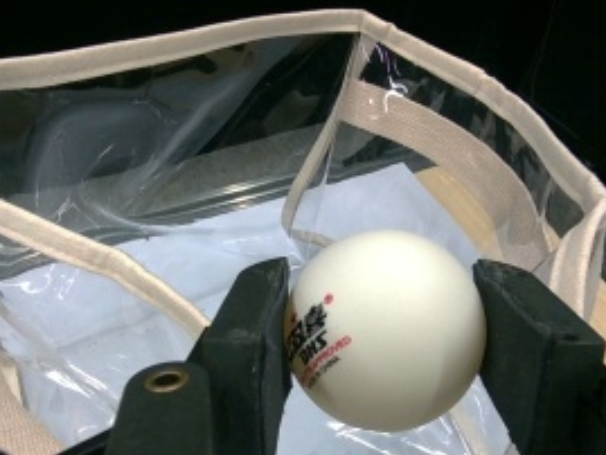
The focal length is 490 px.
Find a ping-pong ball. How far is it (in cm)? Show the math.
Position in the image: (384, 325)
Endpoints: (385, 230), (385, 431)
Size in pixels = 431 − 230 = 201 px
Physical size ≈ 3.8 cm
Depth = focal length × physical size / size in pixels = 490 × 3.8 / 201 = 9.3 cm
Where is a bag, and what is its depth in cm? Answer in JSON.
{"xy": [97, 174], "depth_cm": 23.4}
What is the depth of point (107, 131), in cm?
21.9
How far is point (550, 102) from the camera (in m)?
1.409
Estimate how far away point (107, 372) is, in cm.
31.7
